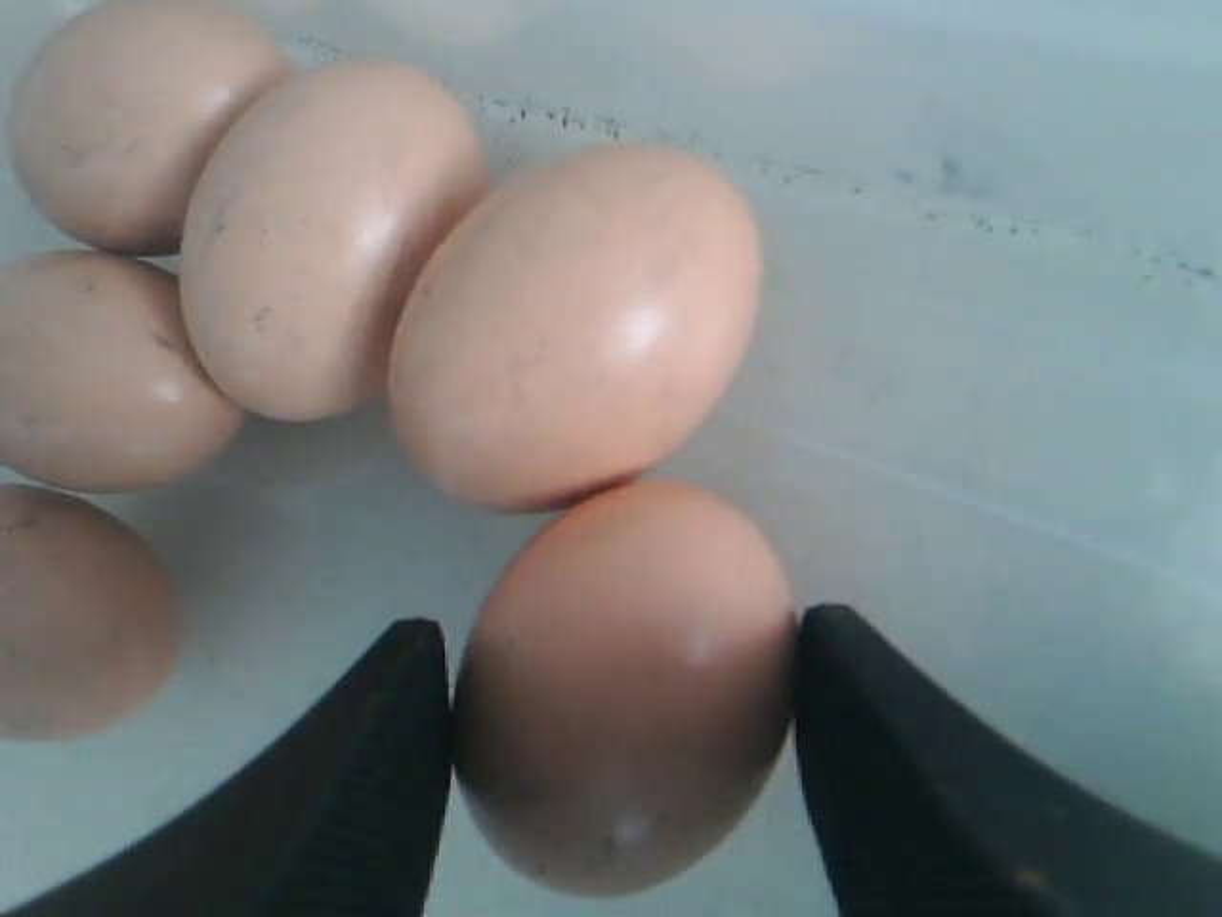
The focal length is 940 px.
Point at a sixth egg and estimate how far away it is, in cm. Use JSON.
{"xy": [621, 690], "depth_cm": 10.1}
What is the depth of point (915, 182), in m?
0.141
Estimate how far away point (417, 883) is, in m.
0.103
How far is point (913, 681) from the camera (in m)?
0.096
